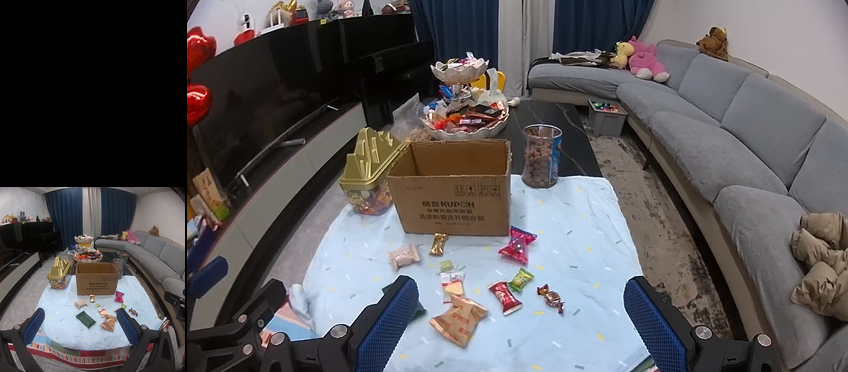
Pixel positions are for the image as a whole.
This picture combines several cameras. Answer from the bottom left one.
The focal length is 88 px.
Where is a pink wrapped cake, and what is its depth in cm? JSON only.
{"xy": [81, 303], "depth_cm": 45.6}
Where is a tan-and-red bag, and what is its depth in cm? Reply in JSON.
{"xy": [108, 323], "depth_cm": 34.1}
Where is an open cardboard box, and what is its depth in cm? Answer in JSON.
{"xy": [96, 279], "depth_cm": 45.7}
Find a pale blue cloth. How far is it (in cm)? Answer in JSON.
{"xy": [67, 329], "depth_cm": 35.9}
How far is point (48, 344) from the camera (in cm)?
27.3
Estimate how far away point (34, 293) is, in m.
1.174
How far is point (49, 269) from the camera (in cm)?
175.5
